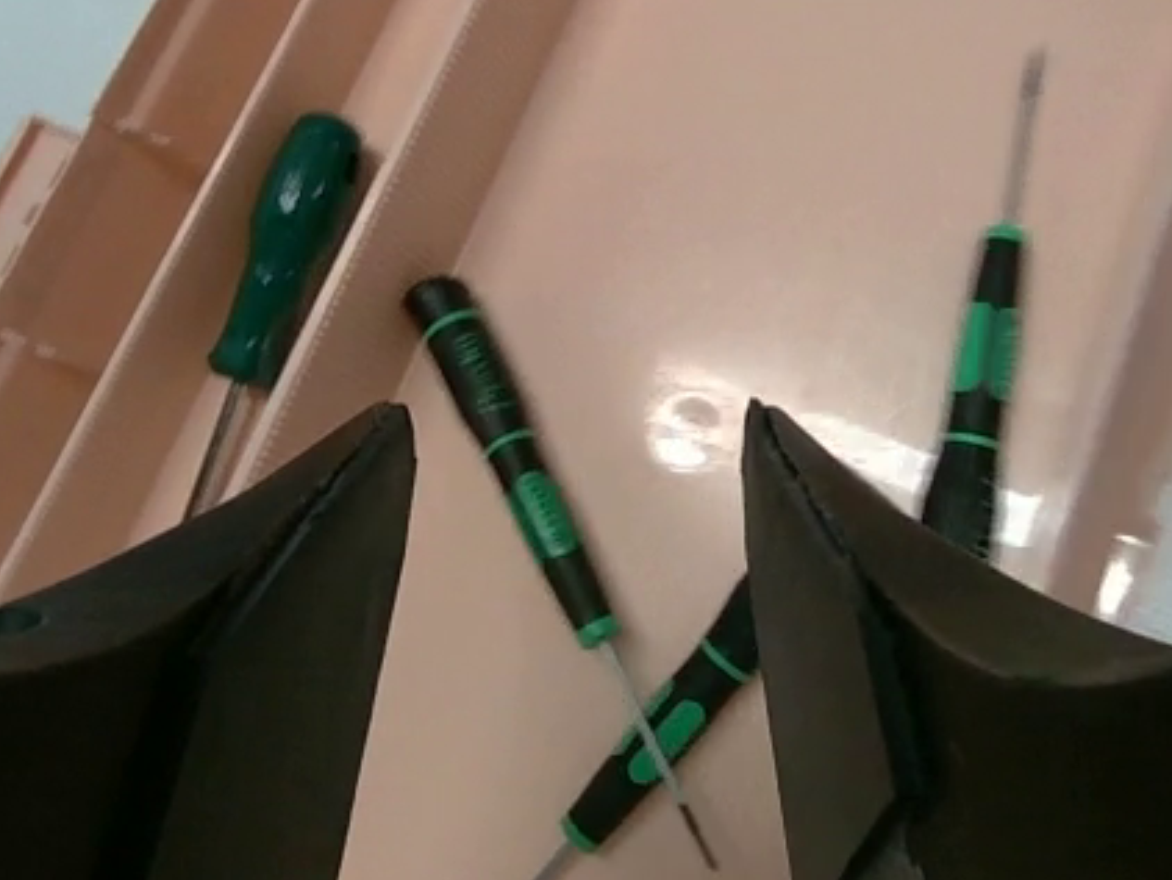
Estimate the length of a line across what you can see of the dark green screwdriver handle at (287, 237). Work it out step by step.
True span ≈ 9.5 cm
Endpoints: (228, 378), (337, 120)
Span in pixels = √((337 − 228)² + (378 − 120)²) = 280 px
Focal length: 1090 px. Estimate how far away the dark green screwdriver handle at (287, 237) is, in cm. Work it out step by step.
Depth = focal length × true span / span in pixels = 1090 × 9.5 / 280 = 37.0 cm
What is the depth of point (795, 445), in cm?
12.7
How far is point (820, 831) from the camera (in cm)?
9.1
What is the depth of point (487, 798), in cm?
24.3
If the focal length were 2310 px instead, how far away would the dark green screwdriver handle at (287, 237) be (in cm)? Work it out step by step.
Depth = focal length × true span / span in pixels = 2310 × 9.5 / 280 = 78.4 cm
